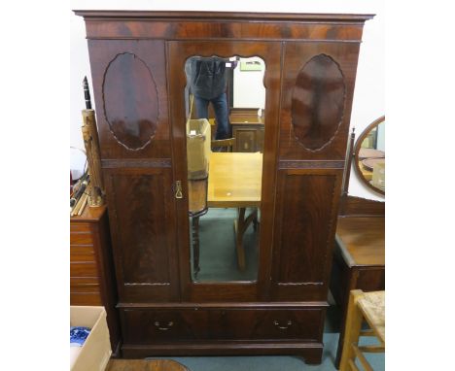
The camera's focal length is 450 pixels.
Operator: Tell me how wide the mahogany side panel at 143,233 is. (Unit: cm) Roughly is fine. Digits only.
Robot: 35
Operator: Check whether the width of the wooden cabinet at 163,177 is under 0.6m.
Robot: no
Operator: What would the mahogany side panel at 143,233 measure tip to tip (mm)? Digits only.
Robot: 742
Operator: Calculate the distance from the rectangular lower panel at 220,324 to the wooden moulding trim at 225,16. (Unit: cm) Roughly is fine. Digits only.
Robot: 181
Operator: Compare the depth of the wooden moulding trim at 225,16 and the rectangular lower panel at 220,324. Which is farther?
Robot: rectangular lower panel
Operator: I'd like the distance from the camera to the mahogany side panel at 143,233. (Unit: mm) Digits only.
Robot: 2556
